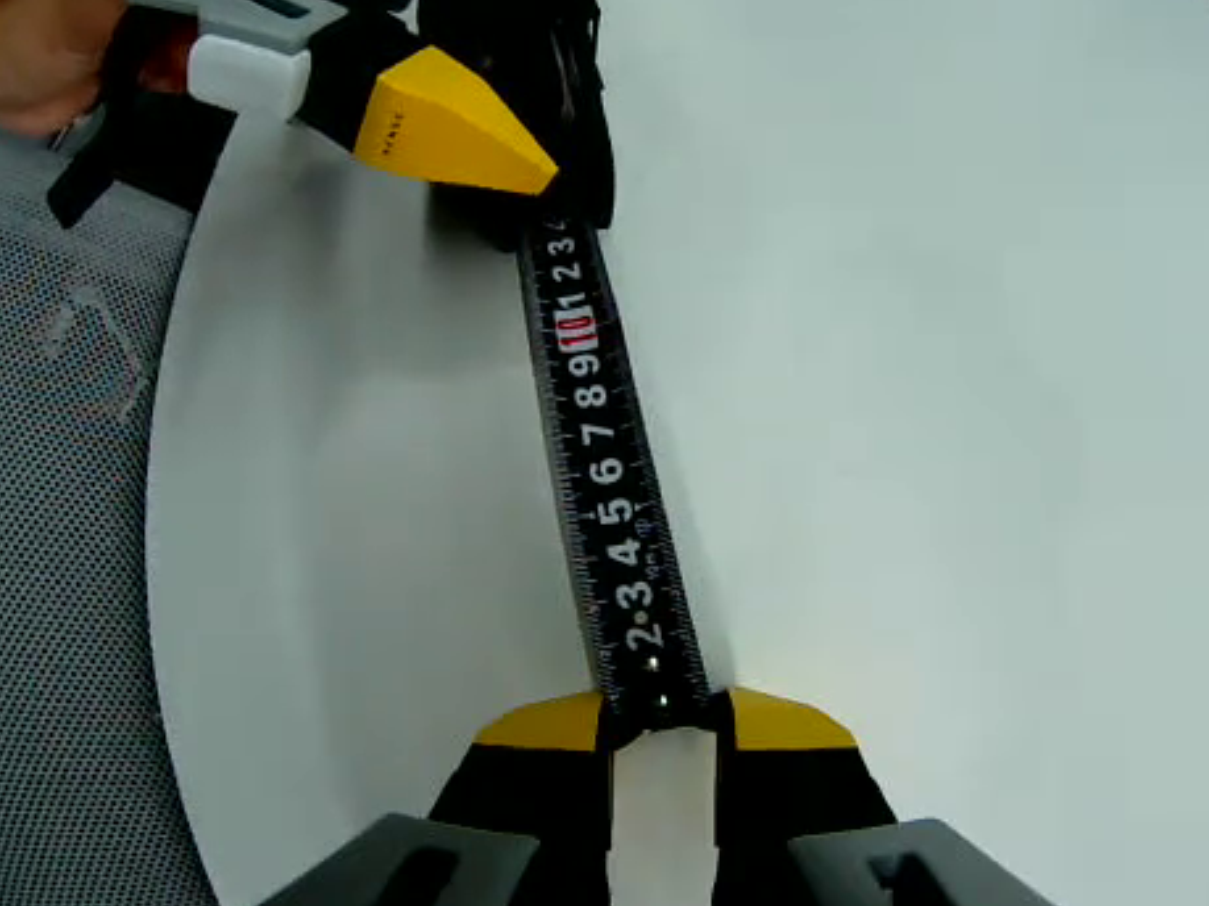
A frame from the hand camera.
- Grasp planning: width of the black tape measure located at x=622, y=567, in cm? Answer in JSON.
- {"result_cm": 2.2}
